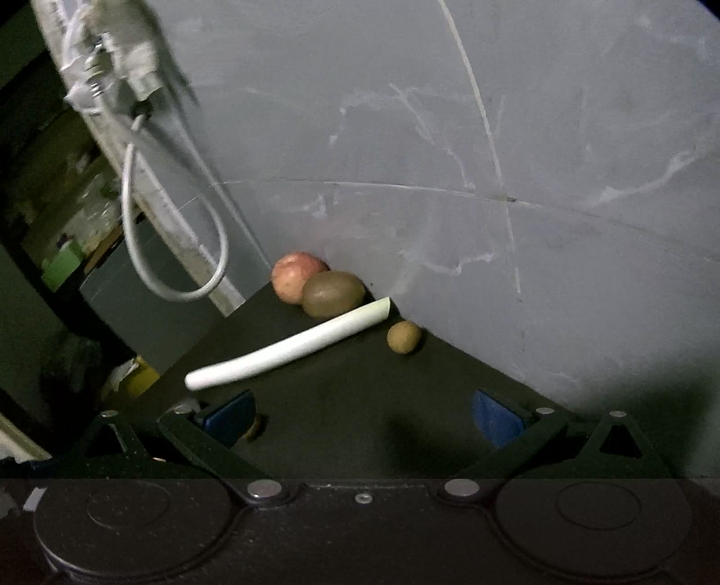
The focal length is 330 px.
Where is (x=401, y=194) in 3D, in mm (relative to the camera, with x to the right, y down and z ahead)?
(22, -69, 191)

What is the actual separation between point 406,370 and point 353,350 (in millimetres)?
61

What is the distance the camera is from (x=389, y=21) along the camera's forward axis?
10.1 cm

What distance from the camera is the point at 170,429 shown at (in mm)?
75

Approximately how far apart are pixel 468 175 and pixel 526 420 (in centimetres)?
10.8

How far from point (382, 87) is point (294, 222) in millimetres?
261

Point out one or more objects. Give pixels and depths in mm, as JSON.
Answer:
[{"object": "long white stalk", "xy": [288, 347], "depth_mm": 321}, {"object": "grey wall", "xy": [494, 157], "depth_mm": 122}, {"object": "kiwi", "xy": [333, 294], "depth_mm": 324}, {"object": "reddish apple", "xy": [294, 275], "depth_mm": 366}]

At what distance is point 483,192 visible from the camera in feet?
0.46

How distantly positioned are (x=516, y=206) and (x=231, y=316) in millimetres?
413

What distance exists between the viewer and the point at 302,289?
1.137ft

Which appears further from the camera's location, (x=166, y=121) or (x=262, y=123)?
(x=166, y=121)

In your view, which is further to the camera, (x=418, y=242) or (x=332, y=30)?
(x=418, y=242)

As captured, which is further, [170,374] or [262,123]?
[170,374]

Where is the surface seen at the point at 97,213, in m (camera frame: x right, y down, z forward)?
(-1.447, -0.524, 1.354)

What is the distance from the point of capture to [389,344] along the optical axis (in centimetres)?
28.0

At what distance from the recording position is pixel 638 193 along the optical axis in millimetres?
80

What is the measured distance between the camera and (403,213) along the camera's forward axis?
20.3 cm

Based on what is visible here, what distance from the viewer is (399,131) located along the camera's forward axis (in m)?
0.15
